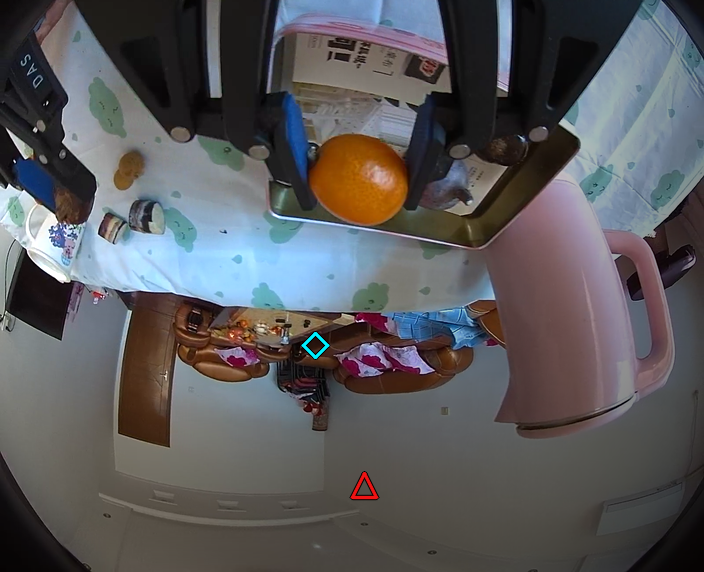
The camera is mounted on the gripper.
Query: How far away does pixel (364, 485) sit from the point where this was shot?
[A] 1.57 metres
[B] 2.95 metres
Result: [B] 2.95 metres
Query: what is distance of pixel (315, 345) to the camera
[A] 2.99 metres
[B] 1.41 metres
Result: [A] 2.99 metres
